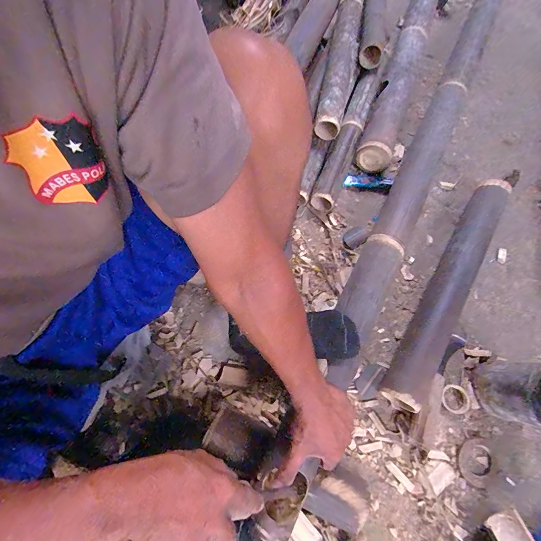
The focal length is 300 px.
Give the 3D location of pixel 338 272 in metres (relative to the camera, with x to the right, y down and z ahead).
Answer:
(0.149, 0.005, 0.665)

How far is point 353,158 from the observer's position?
29.76 inches

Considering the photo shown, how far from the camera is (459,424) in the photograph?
565 mm

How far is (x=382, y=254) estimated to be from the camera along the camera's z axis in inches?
23.54

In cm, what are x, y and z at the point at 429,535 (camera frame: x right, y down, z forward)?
(26.6, 44.3, 50.6)

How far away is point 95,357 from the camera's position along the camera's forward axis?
1.357 feet

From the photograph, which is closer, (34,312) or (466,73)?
(34,312)

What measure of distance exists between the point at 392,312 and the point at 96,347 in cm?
55.6

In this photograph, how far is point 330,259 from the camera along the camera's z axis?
68.3 centimetres

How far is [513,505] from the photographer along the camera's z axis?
0.53 metres

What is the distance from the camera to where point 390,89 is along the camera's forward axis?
788 mm

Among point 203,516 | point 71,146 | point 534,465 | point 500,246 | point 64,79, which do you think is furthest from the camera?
point 500,246

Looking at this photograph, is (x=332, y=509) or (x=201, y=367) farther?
(x=201, y=367)

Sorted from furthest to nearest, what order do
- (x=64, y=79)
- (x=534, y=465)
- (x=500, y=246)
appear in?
(x=500, y=246) > (x=534, y=465) > (x=64, y=79)

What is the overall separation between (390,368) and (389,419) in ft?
0.30

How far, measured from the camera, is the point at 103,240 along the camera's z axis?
270 mm

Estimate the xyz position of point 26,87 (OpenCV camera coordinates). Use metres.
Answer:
(-0.118, -0.088, 0.146)

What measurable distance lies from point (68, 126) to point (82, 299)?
0.24 m

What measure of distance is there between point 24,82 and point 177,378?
1.743ft

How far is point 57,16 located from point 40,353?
0.34 m

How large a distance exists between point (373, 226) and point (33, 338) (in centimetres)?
68.1

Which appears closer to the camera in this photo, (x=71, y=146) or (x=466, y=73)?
(x=71, y=146)

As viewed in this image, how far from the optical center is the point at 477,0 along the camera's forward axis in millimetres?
841
